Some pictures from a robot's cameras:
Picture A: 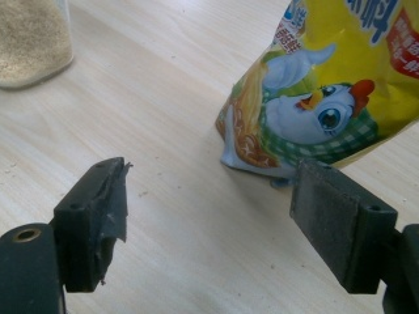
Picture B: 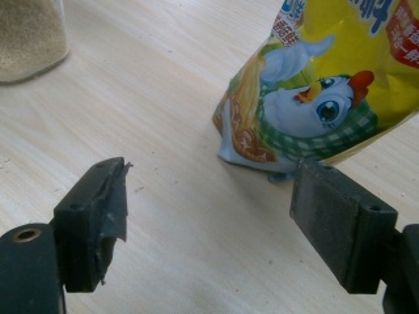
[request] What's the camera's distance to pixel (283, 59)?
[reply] about 157 mm
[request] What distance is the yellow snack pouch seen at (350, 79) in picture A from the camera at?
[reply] about 129 mm
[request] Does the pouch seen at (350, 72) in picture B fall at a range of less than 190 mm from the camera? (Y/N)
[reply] Y
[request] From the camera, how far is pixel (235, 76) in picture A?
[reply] about 266 mm
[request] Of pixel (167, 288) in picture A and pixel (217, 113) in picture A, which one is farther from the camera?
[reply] pixel (217, 113) in picture A
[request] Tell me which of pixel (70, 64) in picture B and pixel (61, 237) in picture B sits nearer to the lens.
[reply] pixel (61, 237) in picture B
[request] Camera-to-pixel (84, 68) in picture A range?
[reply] about 223 mm
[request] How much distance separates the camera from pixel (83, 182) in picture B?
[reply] about 78 mm
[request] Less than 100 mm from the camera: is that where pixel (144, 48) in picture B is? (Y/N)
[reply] N
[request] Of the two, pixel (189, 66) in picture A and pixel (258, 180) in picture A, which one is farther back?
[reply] pixel (189, 66) in picture A
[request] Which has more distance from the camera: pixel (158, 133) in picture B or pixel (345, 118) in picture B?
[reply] pixel (158, 133) in picture B
